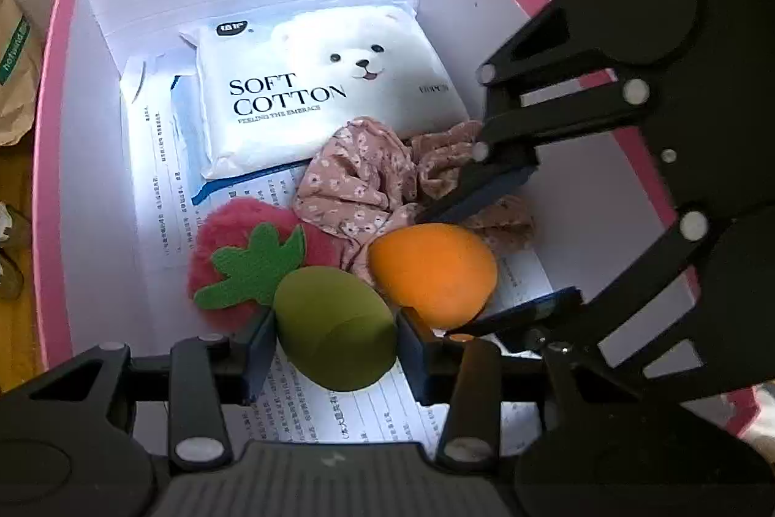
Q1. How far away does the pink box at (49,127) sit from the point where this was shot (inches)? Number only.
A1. 5.3

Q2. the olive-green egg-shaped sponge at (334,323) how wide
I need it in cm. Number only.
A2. 5.0

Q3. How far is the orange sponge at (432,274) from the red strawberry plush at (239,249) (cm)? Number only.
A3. 8.0

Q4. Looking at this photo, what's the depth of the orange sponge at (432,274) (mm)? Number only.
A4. 157

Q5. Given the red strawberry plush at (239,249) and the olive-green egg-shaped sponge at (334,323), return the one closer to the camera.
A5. olive-green egg-shaped sponge

